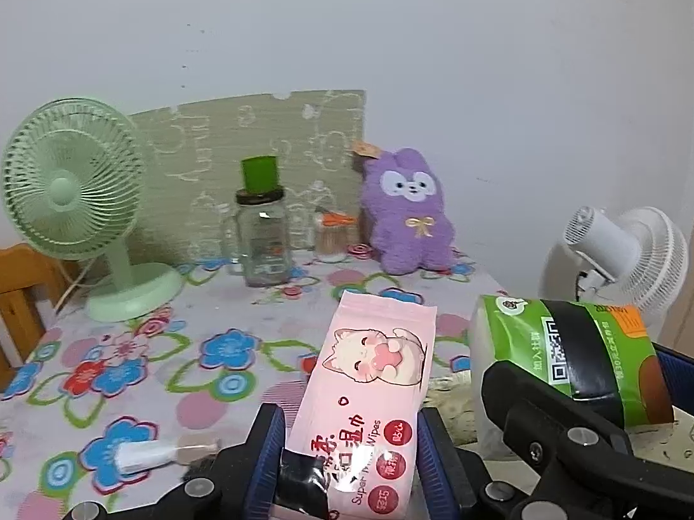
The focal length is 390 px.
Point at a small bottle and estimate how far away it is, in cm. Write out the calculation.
Position in the image: (262, 224)
Edges: (235, 224), (286, 218)
Span in the image = sqrt((286 - 235)^2 + (224 - 218)^2) = 51 px
Actual span: about 7.3 cm
Depth = focal length * actual span / span in the image = 390 * 7.3 / 51 = 55.8 cm
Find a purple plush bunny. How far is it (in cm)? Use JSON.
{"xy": [403, 198], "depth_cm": 58.2}
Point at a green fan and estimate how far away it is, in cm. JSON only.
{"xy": [72, 167], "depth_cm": 34.9}
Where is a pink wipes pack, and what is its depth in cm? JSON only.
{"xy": [347, 470], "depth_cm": 10.8}
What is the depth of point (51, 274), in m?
0.57
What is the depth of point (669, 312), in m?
0.96
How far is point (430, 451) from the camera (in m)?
0.10
